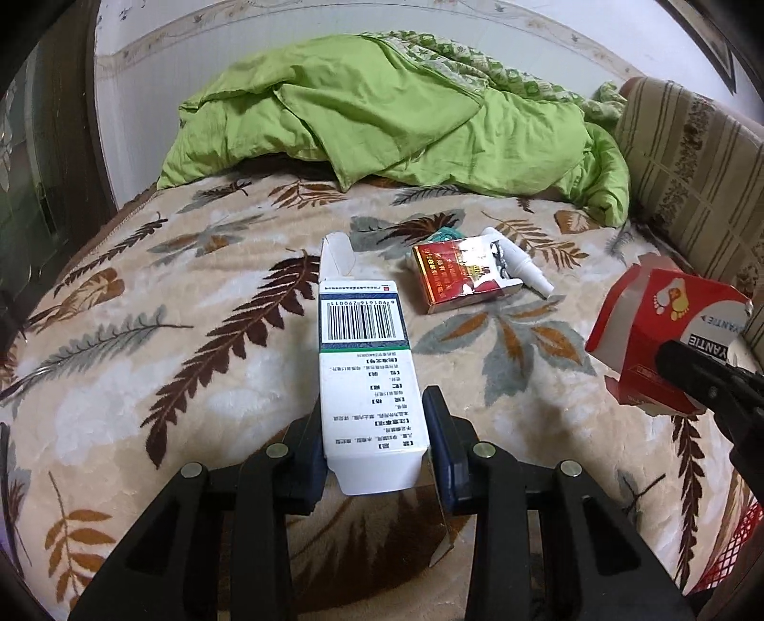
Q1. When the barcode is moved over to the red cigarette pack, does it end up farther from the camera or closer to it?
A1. Farther

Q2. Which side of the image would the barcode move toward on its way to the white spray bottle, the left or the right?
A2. Right

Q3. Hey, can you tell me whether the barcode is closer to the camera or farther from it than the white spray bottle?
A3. Closer

